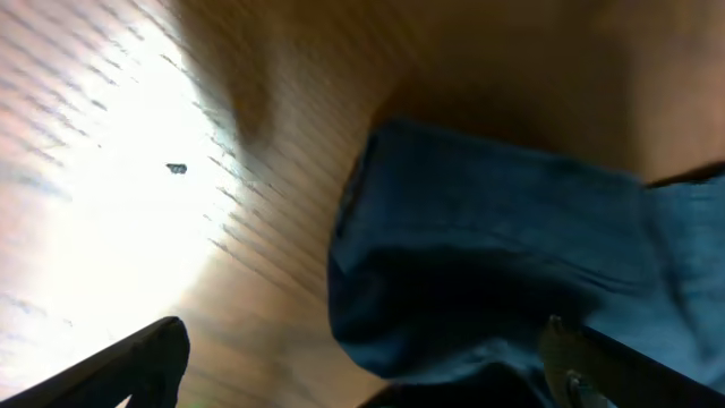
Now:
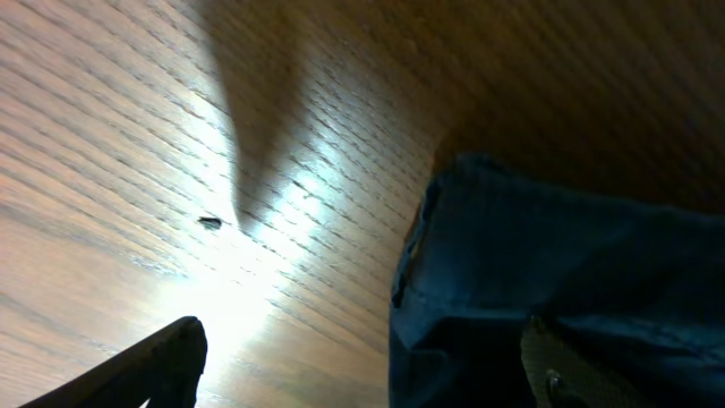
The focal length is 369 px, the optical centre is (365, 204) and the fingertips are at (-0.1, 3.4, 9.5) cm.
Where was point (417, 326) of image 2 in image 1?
[355, 253]
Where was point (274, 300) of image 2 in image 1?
[225, 246]
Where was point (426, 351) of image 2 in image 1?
[360, 274]
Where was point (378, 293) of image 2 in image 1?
[316, 236]
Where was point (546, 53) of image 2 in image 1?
[449, 49]
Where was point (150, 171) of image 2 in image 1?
[125, 116]
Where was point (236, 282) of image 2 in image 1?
[191, 228]
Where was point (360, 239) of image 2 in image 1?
[306, 186]
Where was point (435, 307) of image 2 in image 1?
[371, 234]
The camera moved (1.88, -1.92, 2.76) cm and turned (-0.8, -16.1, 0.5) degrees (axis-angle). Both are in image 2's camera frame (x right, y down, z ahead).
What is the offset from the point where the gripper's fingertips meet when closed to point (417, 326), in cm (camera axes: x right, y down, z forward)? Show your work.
Match in image 1: (355, 253)
Lens distortion: small
Without the rotation = (355, 253) rotated by (0.8, 16.1, -0.5) degrees = (461, 249)
Disparity in y = 249 - 326 = -77 px
Pixels from centre = 249 - 204 = 45 px
Depth = (focal length × move down - pixels from centre × move ahead) / disparity = (369 × (-1.92) - 45 × 2.76) / (-77) = (-708.48 - 124.2) / (-77) = -832.68 / (-77) = 10.8 cm
Right of the camera = (x - centre x) × depth / focal length = (417 - 365) × 10.8 / 369 = 1.5 cm
Down from the camera = (y - centre y) × depth / focal length = (326 - 204) × 10.8 / 369 = 3.6 cm
From the fingertips = (right, down, depth) - fingertips = (1.5, 3.6, 10.8) - (-0.1, 3.4, 9.5) = (1.6, 0.2, 1.3) cm
Would the fingertips close on that exact spot? maybe
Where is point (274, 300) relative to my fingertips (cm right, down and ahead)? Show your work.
Match in image 1: (225, 246)
Lens distortion: small
Without the rotation = (225, 246) rotated by (0.8, 16.1, -0.5) degrees = (335, 239)
Disparity in x = 335 - 274 = 61 px
Pixels from centre = 335 - 365 = -30 px
Depth = (focal length × move right - pixels from centre × move ahead) / disparity = (369 × 1.88 - (-30) × 2.76) / 61 = (693.72 - (-82.8)) / 61 = 776.52 / 61 = 12.7 cm
Right of the camera = (x - centre x) × depth / focal length = (274 - 365) × 12.7 / 369 = -3.1 cm
Down from the camera = (y - centre y) × depth / focal length = (300 - 204) × 12.7 / 369 = 3.3 cm
From the fingertips = (right, down, depth) - fingertips = (-3.1, 3.3, 12.7) - (-0.1, 3.4, 9.5) = (-3.0, -0.1, 3.2) cm
Would the fingertips close on that exact spot? no
